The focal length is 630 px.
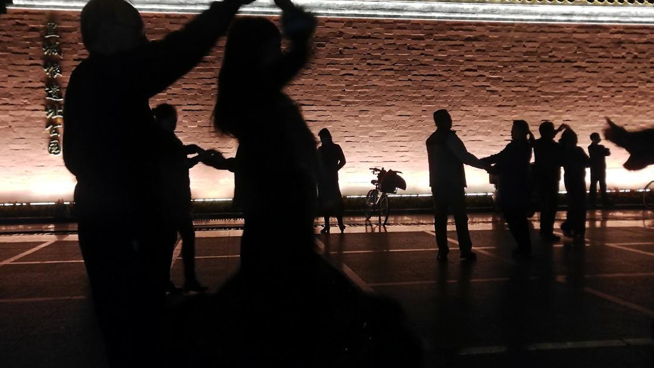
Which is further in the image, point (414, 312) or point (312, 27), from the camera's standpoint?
point (414, 312)

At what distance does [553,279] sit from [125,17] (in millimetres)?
6103

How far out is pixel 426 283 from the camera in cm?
692

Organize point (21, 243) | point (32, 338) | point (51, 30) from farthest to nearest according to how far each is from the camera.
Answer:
point (51, 30) > point (21, 243) > point (32, 338)

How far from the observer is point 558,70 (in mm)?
16656

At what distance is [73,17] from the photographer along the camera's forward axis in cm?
1459

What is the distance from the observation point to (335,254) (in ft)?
29.6

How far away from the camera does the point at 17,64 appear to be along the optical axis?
14.4 meters

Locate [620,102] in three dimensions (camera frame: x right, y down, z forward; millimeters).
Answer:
(7851, -2189, 17000)

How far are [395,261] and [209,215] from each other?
23.2 feet

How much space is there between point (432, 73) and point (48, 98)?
9301 millimetres

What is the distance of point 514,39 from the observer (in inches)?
646

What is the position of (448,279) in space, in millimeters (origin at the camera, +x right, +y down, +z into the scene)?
(1363, 1072, 7110)

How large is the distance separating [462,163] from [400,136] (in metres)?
8.32

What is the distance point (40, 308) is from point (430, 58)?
12.3m

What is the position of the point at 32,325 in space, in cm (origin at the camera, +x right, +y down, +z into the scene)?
(-251, 121, 536)

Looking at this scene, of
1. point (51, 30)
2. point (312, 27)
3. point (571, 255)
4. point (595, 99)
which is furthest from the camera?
point (595, 99)

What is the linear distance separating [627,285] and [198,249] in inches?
232

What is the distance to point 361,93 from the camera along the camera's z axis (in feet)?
52.3

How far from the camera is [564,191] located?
55.9 ft

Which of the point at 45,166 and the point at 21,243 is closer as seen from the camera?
the point at 21,243

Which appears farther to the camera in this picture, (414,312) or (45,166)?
(45,166)

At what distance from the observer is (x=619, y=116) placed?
17048 millimetres
